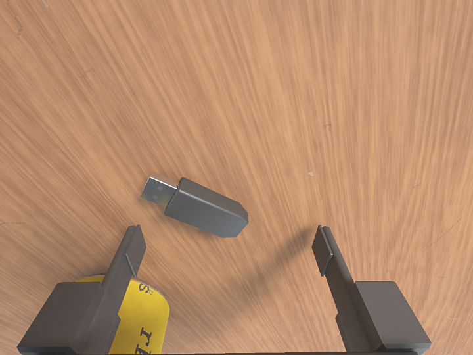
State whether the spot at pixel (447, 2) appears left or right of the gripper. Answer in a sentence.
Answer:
Aligning the TCP with the spot at pixel (447, 2) requires a shift to the right.
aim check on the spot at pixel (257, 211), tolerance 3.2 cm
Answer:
Yes.
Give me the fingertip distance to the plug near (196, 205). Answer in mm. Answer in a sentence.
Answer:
The distance from the fingertips to the plug near (196, 205) is 29 mm.
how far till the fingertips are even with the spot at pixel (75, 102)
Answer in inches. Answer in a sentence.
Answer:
The remaining forward travel before the fingers are even with the spot at pixel (75, 102) is 0.3 in.
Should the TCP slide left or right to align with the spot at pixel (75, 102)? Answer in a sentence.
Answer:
Relative to the gripper, the spot at pixel (75, 102) is on the left.
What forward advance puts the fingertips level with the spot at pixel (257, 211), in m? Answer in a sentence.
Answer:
Projected onto the approach axis, the distance from the fingertips to the spot at pixel (257, 211) comes to 0.005 m.
